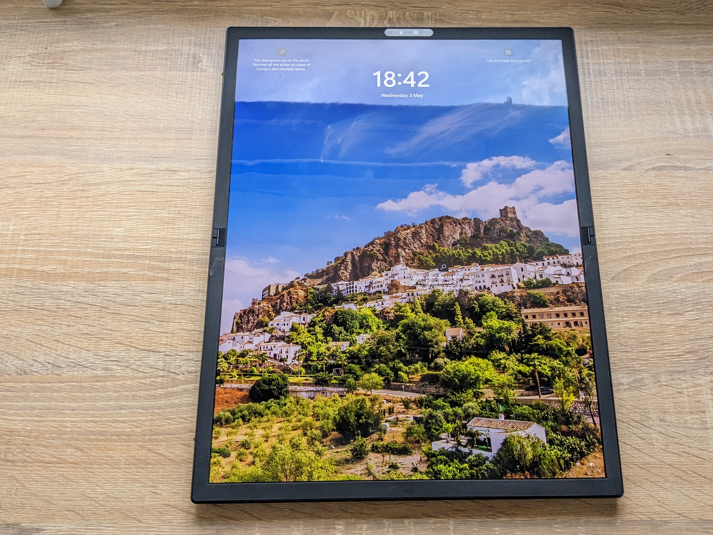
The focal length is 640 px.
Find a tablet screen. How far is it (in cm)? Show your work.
Location: (404, 268)
Edges: (396, 43), (412, 477)
Apparent span = sqrt((412 - 396)^2 + (477 - 43)^2) = 434 px
True span ≈ 33.5 cm
Distance = focal length * true span / apparent span = 640 * 33.5 / 434 = 49.4 cm
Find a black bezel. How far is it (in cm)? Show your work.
Location: (408, 485)
Edges: (384, 27), (404, 497)
Apparent span = sqrt((404 - 384)^2 + (497 - 27)^2) = 470 px
True span ≈ 33.9 cm
Distance = focal length * true span / apparent span = 640 * 33.9 / 470 = 46.2 cm
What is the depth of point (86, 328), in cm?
49.0
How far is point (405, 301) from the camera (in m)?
0.490
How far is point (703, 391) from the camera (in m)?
0.483
